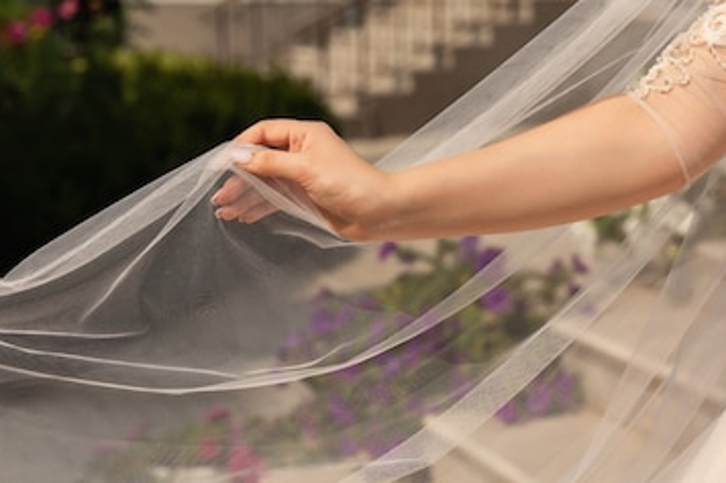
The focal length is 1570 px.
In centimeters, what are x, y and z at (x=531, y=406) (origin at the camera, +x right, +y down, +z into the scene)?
(27, 26, 246)

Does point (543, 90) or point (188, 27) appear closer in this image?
point (543, 90)

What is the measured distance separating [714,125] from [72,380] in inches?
39.7

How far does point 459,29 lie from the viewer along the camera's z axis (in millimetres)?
15031

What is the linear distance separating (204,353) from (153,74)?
9.62 meters

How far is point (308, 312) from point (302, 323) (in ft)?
0.06

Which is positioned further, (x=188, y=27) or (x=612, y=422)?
(x=188, y=27)

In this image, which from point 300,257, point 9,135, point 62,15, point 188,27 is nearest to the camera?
point 300,257

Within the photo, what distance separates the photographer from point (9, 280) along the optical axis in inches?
89.6

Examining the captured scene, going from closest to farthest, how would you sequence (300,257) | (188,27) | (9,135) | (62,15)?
(300,257) → (9,135) → (62,15) → (188,27)

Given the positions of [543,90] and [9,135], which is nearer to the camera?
[543,90]

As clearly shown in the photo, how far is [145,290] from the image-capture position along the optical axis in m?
2.30

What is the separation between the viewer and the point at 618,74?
2.31 m

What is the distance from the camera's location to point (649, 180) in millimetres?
2017

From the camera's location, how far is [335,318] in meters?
2.48

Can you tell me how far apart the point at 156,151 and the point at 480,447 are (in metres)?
7.61

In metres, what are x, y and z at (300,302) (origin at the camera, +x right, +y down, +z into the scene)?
(-0.09, 0.09, 2.37)

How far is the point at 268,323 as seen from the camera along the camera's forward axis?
2.36 meters

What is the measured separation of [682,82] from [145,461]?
100cm

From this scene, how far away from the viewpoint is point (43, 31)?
1178 centimetres

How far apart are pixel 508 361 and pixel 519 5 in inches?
496

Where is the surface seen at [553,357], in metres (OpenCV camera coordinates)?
(0.29, 0.18, 2.38)

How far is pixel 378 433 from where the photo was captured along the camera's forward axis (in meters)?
2.48
